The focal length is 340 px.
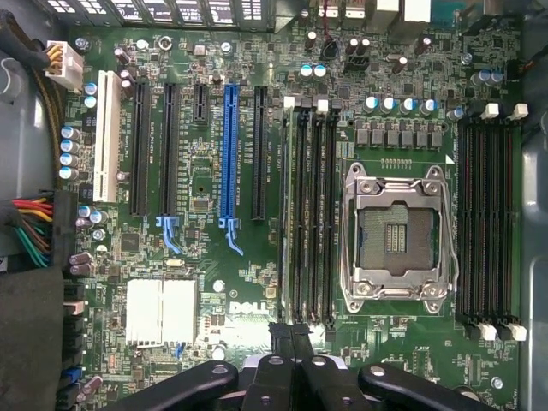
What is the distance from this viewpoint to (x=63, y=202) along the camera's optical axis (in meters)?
0.213

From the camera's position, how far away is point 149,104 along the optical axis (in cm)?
23.1

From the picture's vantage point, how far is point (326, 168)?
0.764 feet

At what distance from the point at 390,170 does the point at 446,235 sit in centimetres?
6.0

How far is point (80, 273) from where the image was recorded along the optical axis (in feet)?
0.720

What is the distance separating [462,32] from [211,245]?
0.233 m

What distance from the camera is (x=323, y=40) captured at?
0.778 ft

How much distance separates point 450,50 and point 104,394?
0.343 m

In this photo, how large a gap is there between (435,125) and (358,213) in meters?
0.085

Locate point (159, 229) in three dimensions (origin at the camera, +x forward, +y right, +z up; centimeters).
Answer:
(23.1, -7.8, -1.3)

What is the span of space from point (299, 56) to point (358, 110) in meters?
0.056

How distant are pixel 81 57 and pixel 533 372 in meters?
0.376

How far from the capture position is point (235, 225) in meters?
0.226

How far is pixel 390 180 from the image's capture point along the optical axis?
232 mm

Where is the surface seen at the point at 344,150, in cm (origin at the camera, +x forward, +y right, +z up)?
(23.5, 5.0, 4.1)

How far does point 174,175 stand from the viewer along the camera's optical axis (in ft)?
0.757

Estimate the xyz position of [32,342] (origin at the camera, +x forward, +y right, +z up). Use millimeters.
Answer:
(178, -129, -71)

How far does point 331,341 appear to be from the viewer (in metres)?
0.221
